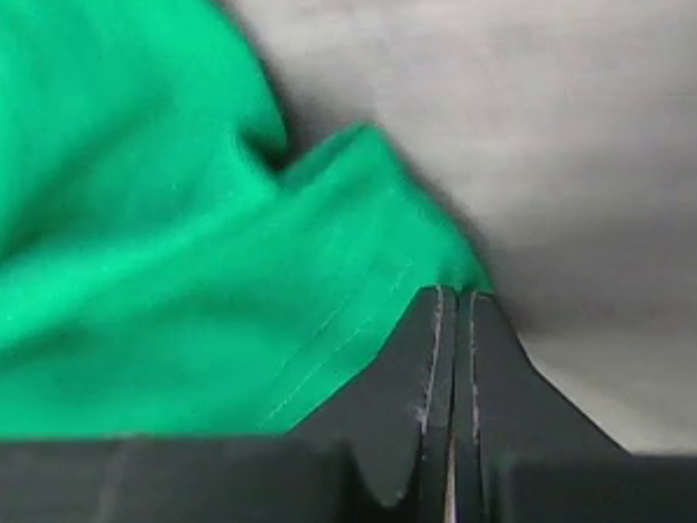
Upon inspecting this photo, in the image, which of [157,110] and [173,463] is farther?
[157,110]

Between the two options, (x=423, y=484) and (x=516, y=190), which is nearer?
(x=423, y=484)

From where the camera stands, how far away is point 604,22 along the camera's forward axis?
4.76 inches

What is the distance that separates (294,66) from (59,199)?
0.202 ft

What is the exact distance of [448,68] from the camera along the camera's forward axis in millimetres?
141

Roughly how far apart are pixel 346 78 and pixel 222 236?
0.038 metres

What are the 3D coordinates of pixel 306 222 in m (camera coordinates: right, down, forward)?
(-0.007, -0.007, 0.164)

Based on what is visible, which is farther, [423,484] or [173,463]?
[423,484]

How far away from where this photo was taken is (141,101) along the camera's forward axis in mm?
179

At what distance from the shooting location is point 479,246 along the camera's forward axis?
147 millimetres

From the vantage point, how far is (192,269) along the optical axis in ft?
0.582

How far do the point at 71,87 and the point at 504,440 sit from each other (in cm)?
12.9

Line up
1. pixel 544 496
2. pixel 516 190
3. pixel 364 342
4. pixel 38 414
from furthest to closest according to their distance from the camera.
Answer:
pixel 38 414
pixel 364 342
pixel 516 190
pixel 544 496

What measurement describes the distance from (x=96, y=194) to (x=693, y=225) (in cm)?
11.9

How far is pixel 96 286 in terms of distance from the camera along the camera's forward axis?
0.607 ft

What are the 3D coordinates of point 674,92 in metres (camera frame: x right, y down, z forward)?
(0.044, -0.023, 0.117)

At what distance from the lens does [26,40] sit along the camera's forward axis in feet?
0.603

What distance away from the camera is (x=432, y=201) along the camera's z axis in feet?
0.493

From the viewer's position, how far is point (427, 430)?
9.0 cm

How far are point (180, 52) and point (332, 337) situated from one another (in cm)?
5.9

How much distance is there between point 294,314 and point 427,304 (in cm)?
4.1

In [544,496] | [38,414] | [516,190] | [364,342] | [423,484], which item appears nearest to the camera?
[544,496]

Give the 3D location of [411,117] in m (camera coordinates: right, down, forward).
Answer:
(0.010, -0.023, 0.148)
